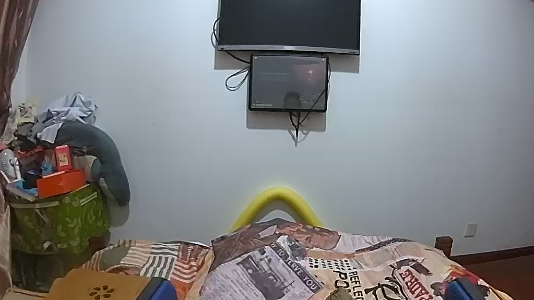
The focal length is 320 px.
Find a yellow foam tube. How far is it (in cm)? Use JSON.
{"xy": [275, 194], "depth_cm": 170.7}
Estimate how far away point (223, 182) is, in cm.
168.3
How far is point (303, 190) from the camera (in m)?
1.749
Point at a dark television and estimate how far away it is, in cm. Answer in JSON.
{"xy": [289, 11], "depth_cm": 145.0}
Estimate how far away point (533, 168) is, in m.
1.936
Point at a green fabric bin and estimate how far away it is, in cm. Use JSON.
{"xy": [57, 218], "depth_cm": 114.7}
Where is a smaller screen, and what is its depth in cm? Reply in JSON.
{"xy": [289, 81], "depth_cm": 153.2}
